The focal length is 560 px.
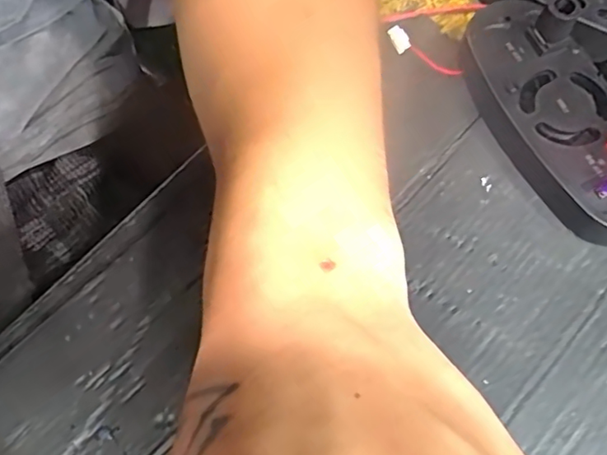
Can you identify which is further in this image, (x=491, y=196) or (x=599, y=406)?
(x=491, y=196)

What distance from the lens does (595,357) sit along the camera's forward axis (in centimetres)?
20.6

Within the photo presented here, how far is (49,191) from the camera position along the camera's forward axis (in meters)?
0.35

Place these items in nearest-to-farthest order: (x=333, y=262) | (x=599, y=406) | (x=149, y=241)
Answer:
1. (x=333, y=262)
2. (x=599, y=406)
3. (x=149, y=241)

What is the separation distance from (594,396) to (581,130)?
10.3cm

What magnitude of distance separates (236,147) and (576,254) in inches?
5.55

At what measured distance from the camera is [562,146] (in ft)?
0.73

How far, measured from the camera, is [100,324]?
214 mm

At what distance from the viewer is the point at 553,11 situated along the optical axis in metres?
0.22

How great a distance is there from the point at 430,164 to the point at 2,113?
0.25 meters

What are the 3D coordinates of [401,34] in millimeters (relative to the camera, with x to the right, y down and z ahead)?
(36, -71, 203)

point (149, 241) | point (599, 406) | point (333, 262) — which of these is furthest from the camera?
point (149, 241)

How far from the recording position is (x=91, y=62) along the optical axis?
15.28 inches

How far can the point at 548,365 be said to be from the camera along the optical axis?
206mm

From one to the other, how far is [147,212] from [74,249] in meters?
0.16

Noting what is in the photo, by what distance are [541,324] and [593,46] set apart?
12.4cm

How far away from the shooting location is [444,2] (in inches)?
10.58

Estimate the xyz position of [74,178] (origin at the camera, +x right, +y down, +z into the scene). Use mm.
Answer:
(-142, -31, 351)

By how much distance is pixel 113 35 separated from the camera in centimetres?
41.2

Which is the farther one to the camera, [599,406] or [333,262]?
[599,406]

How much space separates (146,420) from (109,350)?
2.9 cm

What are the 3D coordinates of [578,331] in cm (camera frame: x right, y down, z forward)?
(10.4, 3.9, 20.9)
